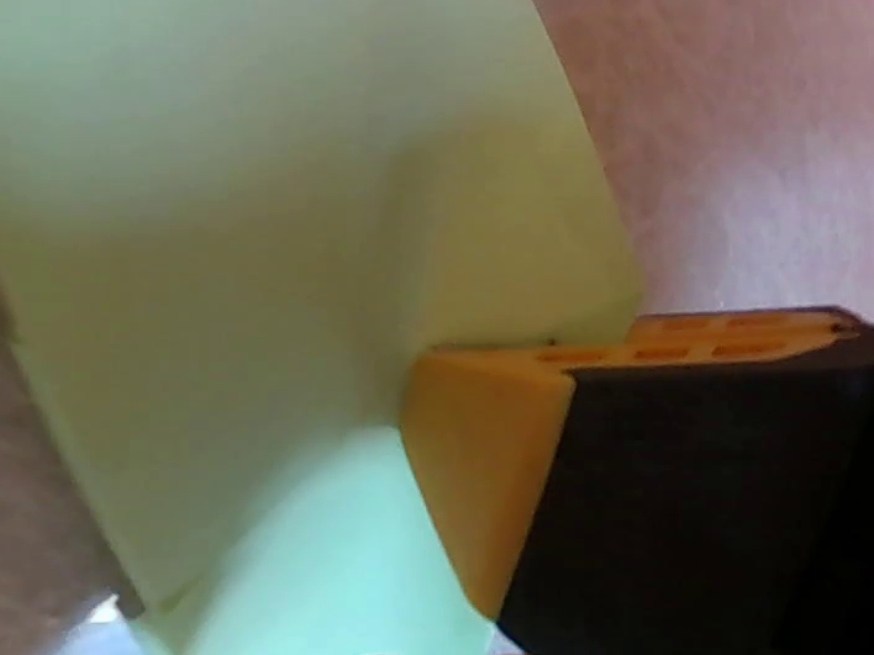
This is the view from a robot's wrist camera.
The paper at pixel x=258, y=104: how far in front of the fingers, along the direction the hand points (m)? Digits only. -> 0.046
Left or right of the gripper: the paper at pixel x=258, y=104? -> left
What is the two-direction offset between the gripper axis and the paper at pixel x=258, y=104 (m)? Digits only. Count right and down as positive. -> (-0.014, -0.052)
